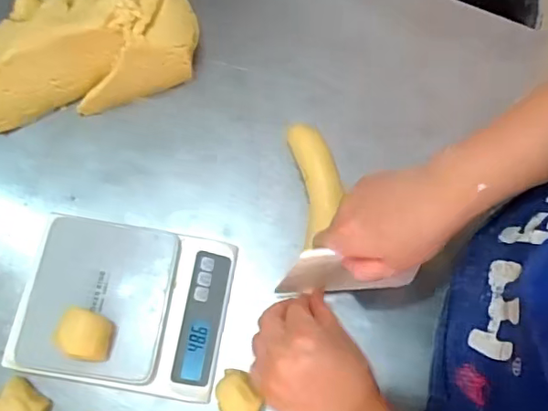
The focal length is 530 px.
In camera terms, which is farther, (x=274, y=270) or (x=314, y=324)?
(x=274, y=270)

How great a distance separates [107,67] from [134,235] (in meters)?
0.194

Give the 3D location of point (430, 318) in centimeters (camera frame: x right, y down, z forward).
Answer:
(15.5, 11.2, 52.7)

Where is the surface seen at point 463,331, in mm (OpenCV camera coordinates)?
(139, 92, 390)

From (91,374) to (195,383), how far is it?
92mm

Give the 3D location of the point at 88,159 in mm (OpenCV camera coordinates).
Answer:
(-201, -50, 573)

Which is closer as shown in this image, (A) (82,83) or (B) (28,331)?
(B) (28,331)

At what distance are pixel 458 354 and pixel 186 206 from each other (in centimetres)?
30.4

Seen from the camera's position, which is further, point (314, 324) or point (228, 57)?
point (228, 57)

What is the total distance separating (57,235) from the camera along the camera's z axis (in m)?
0.498

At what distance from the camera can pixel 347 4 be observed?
0.642 meters

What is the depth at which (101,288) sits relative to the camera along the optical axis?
490 mm

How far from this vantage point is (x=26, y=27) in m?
0.555

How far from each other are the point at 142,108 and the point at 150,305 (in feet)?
0.746

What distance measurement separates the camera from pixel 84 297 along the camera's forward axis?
0.489 metres

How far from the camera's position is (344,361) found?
0.429 m

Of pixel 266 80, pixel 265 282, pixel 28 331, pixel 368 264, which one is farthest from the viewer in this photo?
pixel 266 80

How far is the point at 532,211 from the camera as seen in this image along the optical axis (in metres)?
0.399

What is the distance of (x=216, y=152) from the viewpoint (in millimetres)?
570

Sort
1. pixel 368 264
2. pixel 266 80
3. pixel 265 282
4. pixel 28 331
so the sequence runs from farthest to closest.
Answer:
pixel 266 80 → pixel 265 282 → pixel 28 331 → pixel 368 264

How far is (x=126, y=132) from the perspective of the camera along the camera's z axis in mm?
583

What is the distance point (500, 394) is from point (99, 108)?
0.475 metres

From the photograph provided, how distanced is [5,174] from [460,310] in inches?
18.31
